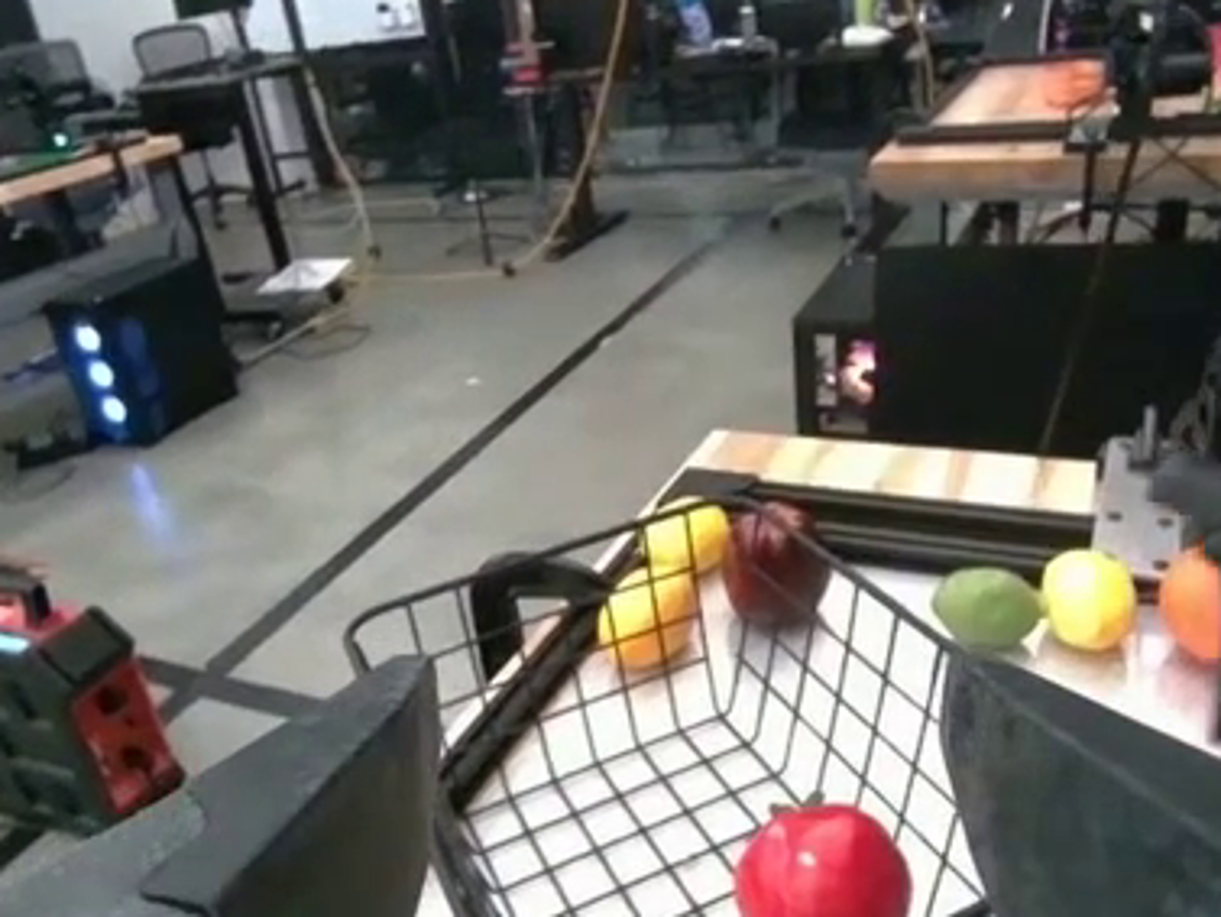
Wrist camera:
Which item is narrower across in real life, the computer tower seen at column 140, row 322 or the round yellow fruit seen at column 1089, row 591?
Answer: round yellow fruit
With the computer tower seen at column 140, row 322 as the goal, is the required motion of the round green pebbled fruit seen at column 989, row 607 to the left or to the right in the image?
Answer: left
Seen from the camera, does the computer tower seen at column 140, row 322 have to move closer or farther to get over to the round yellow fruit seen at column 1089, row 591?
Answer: closer
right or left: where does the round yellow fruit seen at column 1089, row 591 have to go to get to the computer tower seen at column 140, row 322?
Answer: left
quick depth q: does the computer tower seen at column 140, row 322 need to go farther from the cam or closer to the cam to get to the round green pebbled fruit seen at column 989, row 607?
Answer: closer
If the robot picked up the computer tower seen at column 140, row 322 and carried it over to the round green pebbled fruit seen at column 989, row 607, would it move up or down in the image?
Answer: down
